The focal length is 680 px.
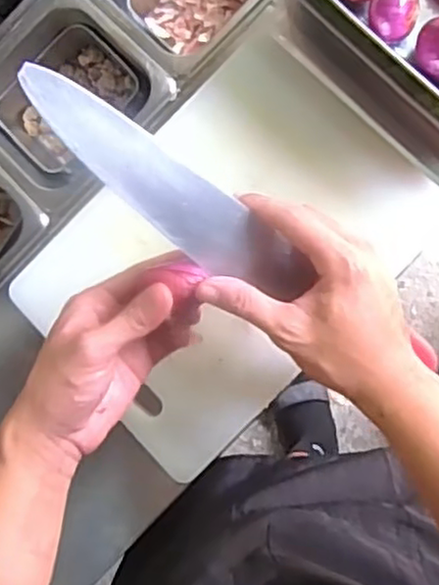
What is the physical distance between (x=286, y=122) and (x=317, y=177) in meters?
0.057

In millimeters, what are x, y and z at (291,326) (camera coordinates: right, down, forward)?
(45, 20, 429)

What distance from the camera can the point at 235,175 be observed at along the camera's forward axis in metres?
0.610

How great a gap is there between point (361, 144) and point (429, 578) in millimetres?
358

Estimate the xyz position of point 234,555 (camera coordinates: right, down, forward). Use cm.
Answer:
(1.2, 20.5, 56.5)

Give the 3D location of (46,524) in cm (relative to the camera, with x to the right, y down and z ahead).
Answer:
(-10.9, 14.5, 44.7)

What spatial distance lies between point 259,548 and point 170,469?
0.331ft

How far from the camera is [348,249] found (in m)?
0.426

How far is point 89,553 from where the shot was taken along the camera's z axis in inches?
25.50

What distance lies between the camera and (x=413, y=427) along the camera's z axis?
418 millimetres

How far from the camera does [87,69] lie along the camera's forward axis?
71.0 cm

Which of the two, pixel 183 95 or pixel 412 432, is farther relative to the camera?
pixel 183 95

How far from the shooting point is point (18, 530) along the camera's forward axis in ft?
1.417

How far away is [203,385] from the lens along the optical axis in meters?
0.624

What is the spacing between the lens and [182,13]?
0.701m

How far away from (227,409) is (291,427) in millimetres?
754

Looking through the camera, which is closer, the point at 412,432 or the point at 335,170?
the point at 412,432

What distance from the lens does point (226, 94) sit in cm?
60.5

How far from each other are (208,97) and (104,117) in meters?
0.235

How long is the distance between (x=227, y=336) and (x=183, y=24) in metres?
0.339
